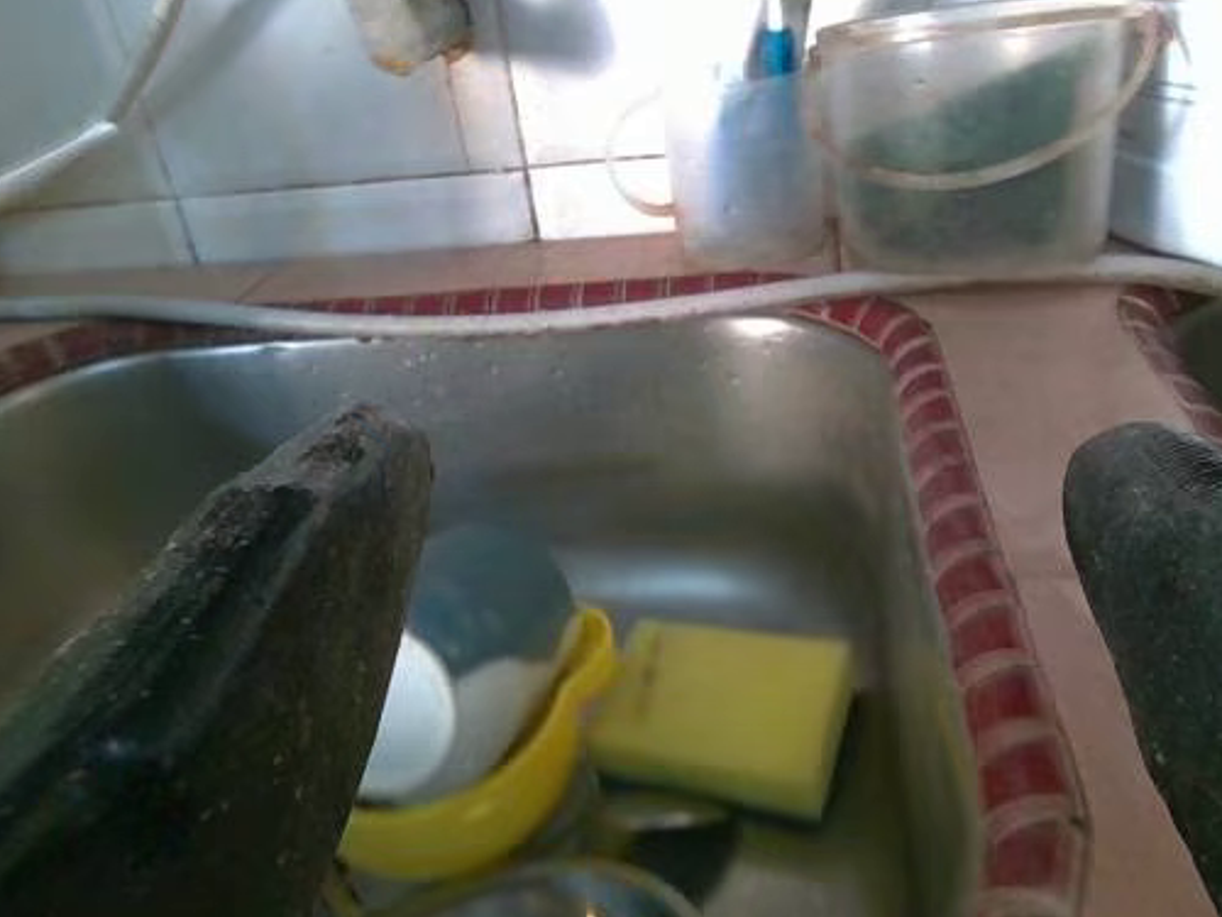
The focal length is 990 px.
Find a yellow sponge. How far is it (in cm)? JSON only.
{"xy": [717, 712], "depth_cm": 36.2}
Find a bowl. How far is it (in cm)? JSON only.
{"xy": [450, 835], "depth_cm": 31.4}
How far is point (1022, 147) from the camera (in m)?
0.33
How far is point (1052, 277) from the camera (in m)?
0.35
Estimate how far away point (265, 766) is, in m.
0.06
